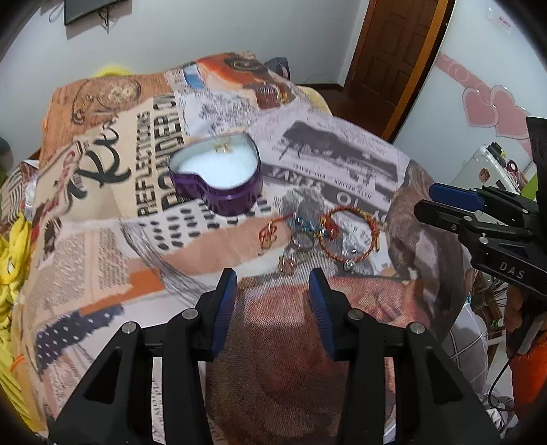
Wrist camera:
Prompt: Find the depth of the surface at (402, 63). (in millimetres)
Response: Approximately 1119 millimetres.

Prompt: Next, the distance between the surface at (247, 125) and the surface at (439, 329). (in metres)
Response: My estimate is 0.366 metres.

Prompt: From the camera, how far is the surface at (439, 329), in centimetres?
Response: Close to 14.7 centimetres.

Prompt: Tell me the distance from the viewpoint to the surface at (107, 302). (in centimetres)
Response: It's about 10.8 centimetres away.

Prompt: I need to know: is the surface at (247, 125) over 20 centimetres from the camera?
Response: yes

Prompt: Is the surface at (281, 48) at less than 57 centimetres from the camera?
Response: no

